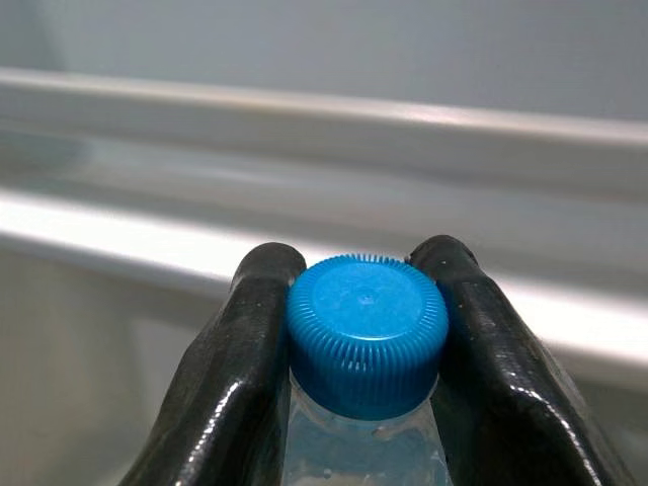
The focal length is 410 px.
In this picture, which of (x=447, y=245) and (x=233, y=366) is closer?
(x=233, y=366)

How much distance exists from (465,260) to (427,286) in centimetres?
1.2

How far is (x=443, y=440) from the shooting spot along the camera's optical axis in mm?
71

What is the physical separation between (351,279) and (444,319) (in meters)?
0.018

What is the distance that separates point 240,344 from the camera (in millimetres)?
61

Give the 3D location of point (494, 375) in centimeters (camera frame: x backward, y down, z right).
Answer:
(-5.8, 1.9, 2.5)

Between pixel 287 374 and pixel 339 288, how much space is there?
17mm

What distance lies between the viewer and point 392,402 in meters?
0.066

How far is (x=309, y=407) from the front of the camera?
0.072 m

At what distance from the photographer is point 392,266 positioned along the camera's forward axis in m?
0.078

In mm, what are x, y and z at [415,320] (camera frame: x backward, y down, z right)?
(-68, 13, 16)

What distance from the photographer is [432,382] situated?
2.78 inches

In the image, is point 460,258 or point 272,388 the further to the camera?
point 460,258

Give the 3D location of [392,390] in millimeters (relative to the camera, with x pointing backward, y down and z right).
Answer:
(-65, 24, 11)

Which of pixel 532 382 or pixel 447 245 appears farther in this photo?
pixel 447 245

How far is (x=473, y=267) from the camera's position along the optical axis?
0.258 ft

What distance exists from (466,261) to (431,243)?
0.012 meters

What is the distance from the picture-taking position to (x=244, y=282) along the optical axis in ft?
0.245

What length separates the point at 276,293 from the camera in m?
0.072

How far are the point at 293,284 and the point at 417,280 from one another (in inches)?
0.92

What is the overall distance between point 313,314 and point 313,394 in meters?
0.014
